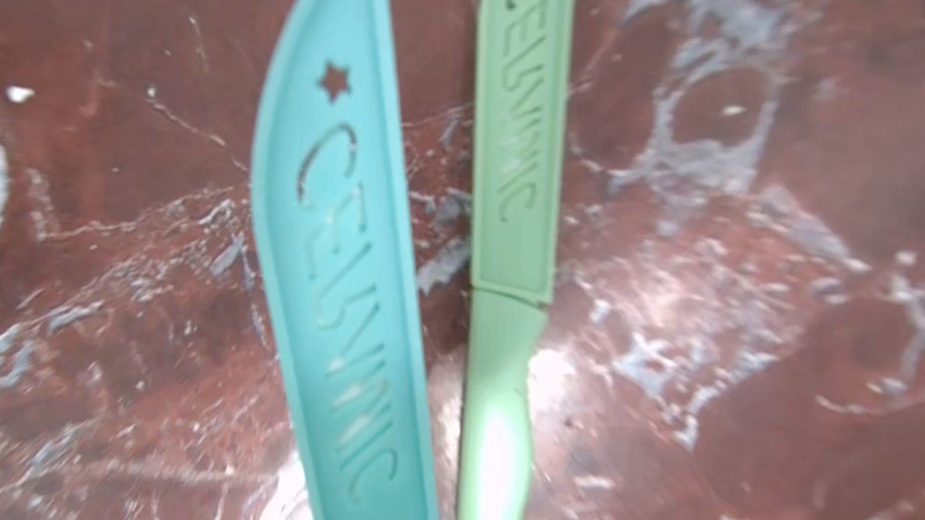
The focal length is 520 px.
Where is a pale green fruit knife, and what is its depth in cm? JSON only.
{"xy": [526, 9], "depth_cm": 11.2}
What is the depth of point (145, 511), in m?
0.167
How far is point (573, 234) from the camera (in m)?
0.129
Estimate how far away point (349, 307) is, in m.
0.067
